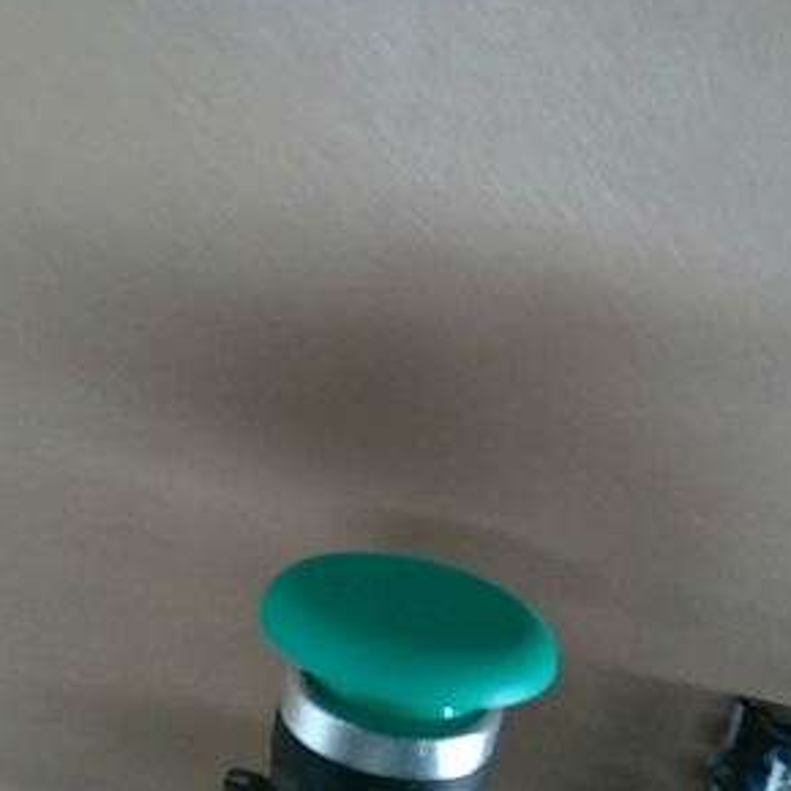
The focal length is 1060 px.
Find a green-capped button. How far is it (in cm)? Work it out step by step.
Pixel: (421, 642)
Edge pixels: (265, 589), (541, 692)
Apparent span = sqrt((541 - 265)^2 + (692 - 589)^2) = 295 px
Real span: about 3.9 cm
Depth = focal length * real span / apparent span = 1060 * 3.9 / 295 = 14.0 cm
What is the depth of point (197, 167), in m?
0.187
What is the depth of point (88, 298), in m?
0.194
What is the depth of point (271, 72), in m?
0.182
